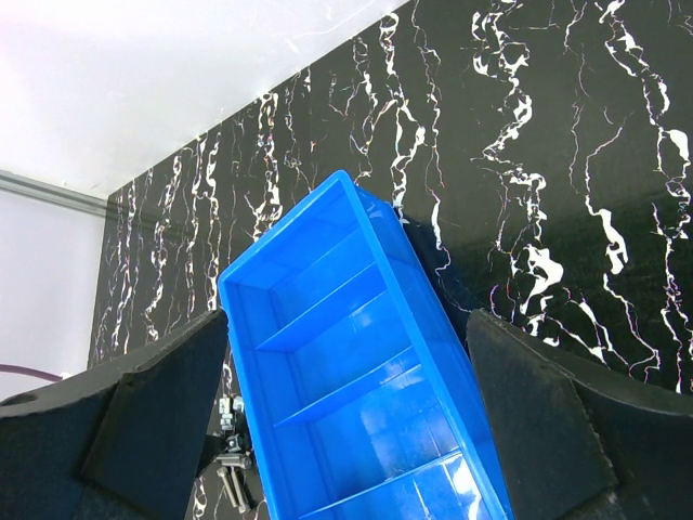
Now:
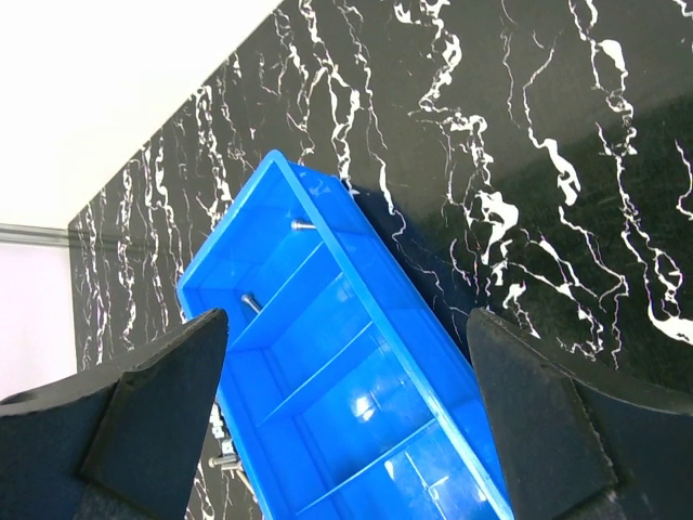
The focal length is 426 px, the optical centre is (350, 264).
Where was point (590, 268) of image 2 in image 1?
[625, 336]
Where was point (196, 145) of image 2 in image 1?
[253, 147]
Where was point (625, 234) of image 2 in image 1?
[664, 311]
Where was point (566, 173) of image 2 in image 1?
[616, 244]
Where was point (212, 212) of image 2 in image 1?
[258, 213]
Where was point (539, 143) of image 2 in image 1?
[594, 211]
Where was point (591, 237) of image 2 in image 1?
[631, 308]
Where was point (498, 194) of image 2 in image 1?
[546, 250]
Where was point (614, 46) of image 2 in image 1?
[681, 136]
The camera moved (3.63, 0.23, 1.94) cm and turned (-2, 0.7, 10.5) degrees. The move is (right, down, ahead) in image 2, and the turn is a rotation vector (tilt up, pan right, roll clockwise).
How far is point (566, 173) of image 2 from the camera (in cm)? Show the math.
Same point in image 1: (616, 244)
Lens distortion: small
With the camera's turn undone = (616, 244) rotated by (2, -0.7, -10.5) degrees = (601, 182)
Disparity in x = 601 - 566 = 35 px
Pixels from centre = 601 - 350 = 251 px
Depth = (focal length * move right - pixels from centre * move ahead) / disparity = (426 * 3.63 - 251 * 1.94) / 35 = (1546.38 - 486.94) / 35 = 1059.44 / 35 = 30.3 cm
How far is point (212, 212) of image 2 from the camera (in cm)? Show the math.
Same point in image 1: (258, 213)
Lens distortion: small
With the camera's turn undone = (258, 213) rotated by (2, -0.7, -10.5) degrees = (243, 216)
Disparity in x = 243 - 212 = 31 px
Pixels from centre = 243 - 350 = -107 px
Depth = (focal length * move right - pixels from centre * move ahead) / disparity = (426 * 3.63 - (-107) * 1.94) / 31 = (1546.38 - (-207.58)) / 31 = 1753.96 / 31 = 56.6 cm
